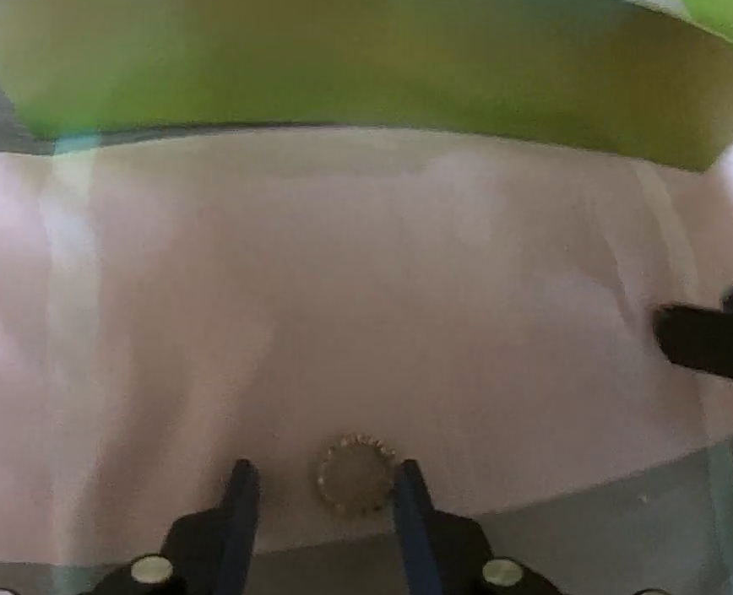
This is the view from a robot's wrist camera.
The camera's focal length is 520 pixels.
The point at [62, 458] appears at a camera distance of 11.3 cm.
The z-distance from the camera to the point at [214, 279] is 13.8 cm.
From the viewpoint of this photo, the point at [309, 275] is 14.3 cm away.
